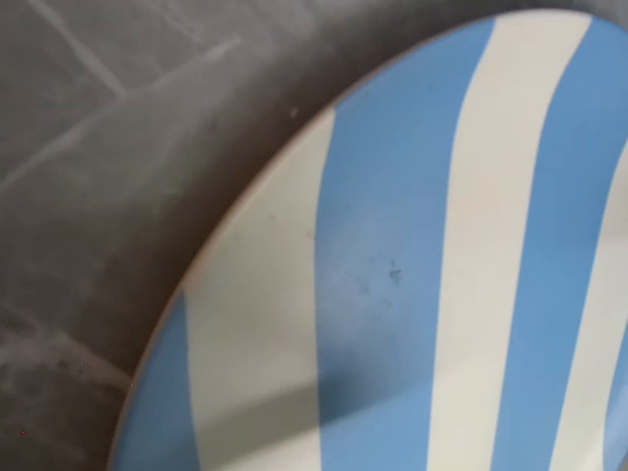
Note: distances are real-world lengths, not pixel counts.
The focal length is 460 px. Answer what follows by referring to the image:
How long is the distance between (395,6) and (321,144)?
1.22 inches

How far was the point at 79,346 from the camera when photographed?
0.08 m

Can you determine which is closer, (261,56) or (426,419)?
(261,56)

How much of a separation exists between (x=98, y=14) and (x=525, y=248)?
108 mm

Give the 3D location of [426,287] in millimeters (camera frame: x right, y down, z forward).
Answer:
(26, 12, 109)

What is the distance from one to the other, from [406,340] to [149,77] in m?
0.08

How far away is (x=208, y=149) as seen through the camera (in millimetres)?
82

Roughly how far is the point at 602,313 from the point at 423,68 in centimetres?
11.5

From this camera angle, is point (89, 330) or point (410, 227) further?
point (410, 227)

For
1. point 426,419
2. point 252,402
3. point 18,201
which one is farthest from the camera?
point 426,419

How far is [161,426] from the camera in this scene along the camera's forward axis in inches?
3.14

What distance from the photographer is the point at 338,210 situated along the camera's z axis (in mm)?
89

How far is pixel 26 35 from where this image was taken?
6.5cm

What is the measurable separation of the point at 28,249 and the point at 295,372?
0.05 m

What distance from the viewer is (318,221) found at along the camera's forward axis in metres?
0.09

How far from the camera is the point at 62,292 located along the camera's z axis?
2.99 inches

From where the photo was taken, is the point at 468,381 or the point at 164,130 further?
the point at 468,381

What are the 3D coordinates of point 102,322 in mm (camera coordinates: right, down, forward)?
(-37, 15, 80)

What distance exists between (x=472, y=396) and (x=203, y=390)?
0.08 meters

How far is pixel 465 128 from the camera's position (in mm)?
98

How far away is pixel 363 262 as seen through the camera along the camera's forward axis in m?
0.10

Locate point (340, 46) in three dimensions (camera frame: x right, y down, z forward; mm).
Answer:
(5, -33, 89)

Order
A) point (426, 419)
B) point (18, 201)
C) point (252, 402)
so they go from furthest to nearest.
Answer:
point (426, 419), point (252, 402), point (18, 201)
